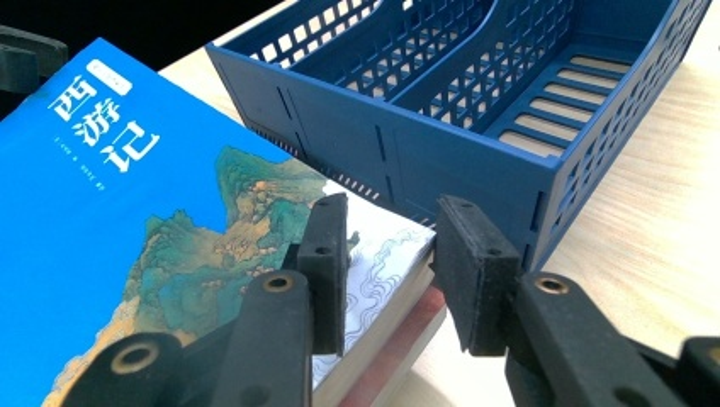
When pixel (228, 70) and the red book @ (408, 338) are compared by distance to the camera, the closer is the red book @ (408, 338).
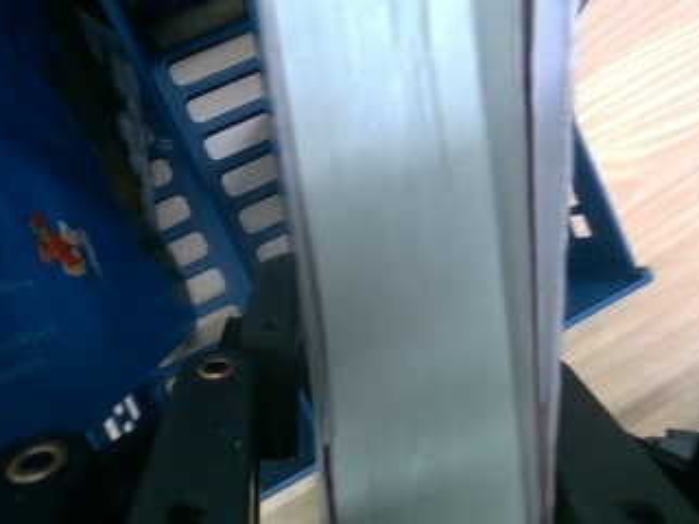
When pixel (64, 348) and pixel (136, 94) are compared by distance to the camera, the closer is pixel (64, 348).
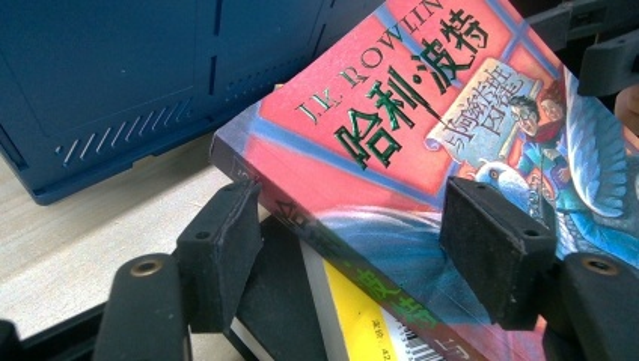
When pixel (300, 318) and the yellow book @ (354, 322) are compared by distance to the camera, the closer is the yellow book @ (354, 322).
